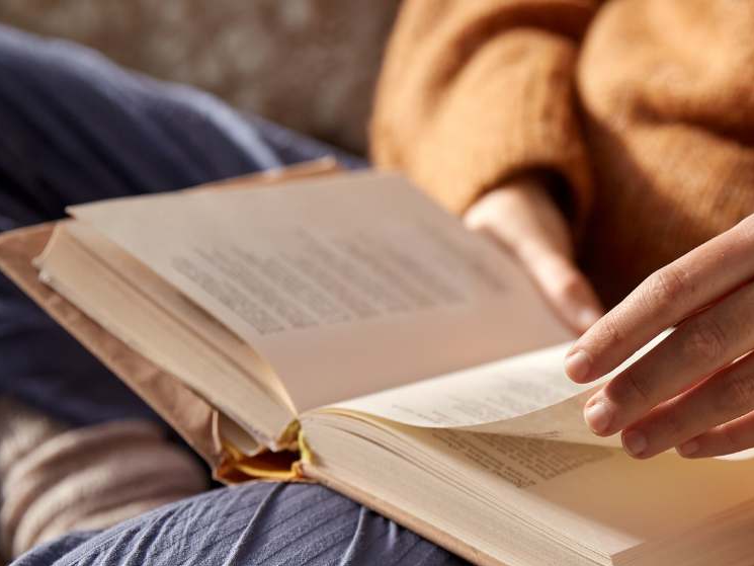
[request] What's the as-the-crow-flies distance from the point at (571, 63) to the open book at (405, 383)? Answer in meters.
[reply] roughly 0.280 m
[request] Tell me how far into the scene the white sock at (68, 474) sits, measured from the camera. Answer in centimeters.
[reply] 67.2 cm.
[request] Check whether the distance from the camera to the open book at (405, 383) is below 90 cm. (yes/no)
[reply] Yes
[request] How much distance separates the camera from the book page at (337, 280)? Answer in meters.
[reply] The camera is 0.622 m from the book page at (337, 280).
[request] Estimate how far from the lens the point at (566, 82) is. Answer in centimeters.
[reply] Its depth is about 77.7 cm.
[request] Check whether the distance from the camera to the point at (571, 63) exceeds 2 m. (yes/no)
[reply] No
